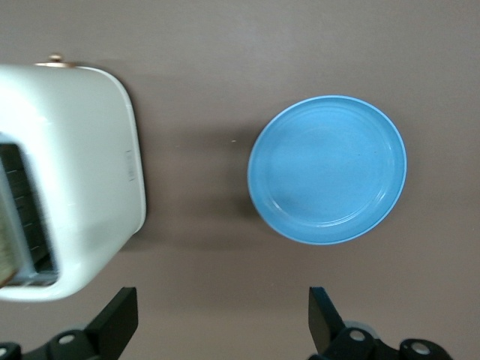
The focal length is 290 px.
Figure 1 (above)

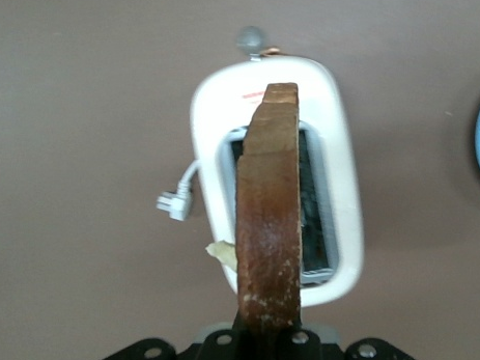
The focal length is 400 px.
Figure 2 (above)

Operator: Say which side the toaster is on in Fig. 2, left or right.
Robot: Right.
